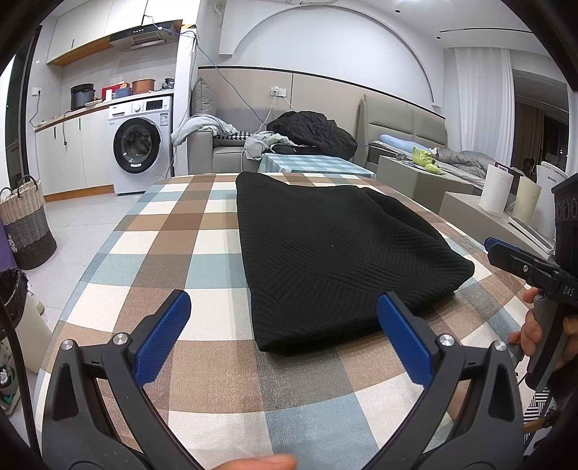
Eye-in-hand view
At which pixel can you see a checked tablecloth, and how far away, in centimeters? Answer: (173, 231), 32.9 centimeters
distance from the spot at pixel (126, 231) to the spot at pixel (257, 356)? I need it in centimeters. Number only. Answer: 30.5
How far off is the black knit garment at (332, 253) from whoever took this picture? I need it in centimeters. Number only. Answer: 28.8
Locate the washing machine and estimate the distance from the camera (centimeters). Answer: (139, 145), 178.2 centimeters
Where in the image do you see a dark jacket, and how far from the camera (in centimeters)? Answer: (311, 130), 190.3 centimeters
